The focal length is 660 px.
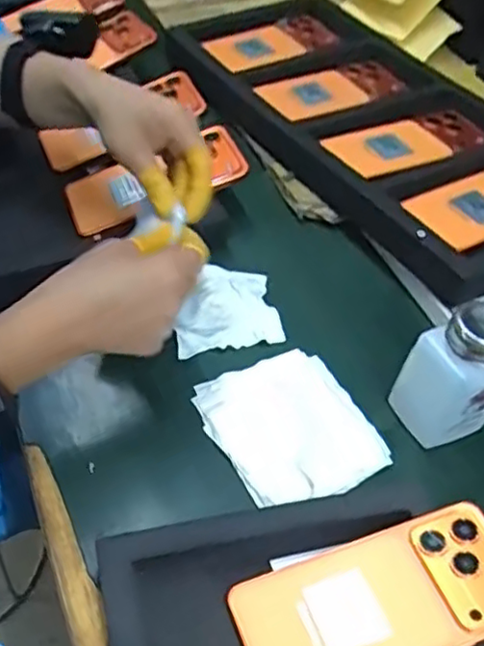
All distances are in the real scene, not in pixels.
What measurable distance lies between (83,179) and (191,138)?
17.6 cm

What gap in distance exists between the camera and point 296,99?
760 millimetres

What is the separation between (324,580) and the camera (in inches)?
15.26

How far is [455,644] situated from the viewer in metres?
0.364

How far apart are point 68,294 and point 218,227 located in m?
0.245

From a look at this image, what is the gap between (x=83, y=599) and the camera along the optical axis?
0.392 metres

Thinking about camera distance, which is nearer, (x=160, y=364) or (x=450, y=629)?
(x=450, y=629)

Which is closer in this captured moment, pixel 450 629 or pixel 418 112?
pixel 450 629

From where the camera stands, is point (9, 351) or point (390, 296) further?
point (390, 296)

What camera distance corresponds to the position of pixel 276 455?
1.548 feet

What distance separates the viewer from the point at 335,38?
0.866 m

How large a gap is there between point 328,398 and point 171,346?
13.1 centimetres

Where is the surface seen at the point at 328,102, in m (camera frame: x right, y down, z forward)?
(0.087, -0.231, 0.770)

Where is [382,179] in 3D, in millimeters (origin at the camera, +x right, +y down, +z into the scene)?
(123, -125, 647)

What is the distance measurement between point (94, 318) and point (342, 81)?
52.0 centimetres

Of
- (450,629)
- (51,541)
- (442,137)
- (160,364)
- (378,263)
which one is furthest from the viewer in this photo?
(442,137)

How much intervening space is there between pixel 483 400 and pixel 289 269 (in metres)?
0.206

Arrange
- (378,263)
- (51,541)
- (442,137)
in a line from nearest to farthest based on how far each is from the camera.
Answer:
1. (51,541)
2. (378,263)
3. (442,137)

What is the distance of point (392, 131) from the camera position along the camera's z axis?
2.328ft

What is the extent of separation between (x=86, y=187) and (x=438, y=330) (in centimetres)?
34.9

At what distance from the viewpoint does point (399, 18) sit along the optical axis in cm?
88.5

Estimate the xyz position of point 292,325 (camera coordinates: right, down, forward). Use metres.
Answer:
(0.039, 0.005, 0.562)

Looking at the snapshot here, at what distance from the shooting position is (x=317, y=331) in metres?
0.556
